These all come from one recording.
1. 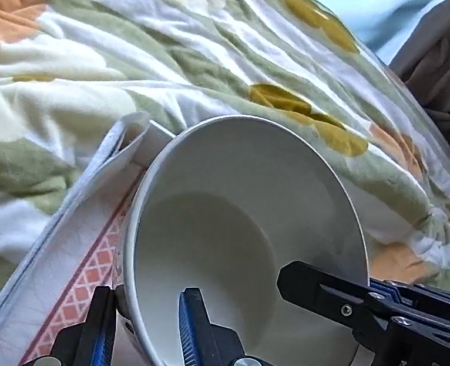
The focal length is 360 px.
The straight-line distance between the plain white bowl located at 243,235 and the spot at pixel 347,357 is 7.2 cm.
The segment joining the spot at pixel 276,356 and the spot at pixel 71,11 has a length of 58.6 cm.
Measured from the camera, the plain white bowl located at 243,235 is 16.4 cm away.
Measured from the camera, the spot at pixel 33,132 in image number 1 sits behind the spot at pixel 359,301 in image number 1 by 22.5 cm.
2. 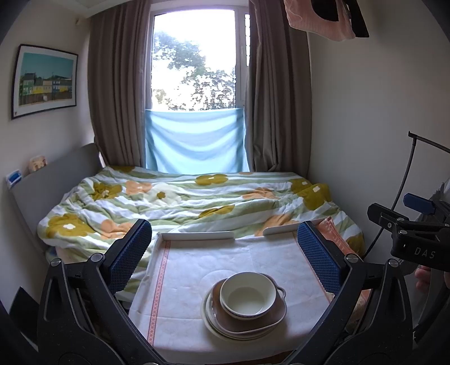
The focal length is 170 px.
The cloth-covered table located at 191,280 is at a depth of 41.5 cm.
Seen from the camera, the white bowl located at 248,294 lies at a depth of 32.3 cm.
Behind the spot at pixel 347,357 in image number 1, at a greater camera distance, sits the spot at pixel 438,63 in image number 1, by 97.6 cm.
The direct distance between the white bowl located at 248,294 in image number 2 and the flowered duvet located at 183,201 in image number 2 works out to 90.4 cm.
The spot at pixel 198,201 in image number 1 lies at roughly 15.2 cm from the camera.
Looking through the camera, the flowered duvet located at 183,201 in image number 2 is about 115.6 cm away.
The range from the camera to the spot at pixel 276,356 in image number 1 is 14.8 cm.
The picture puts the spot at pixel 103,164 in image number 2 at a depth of 146.5 cm.
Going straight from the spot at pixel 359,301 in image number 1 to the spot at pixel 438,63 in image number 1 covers 132.1 cm.
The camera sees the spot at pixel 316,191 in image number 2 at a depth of 101.6 cm.
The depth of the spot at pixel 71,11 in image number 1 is 51.8 cm.
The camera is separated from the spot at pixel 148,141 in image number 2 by 163.5 cm.
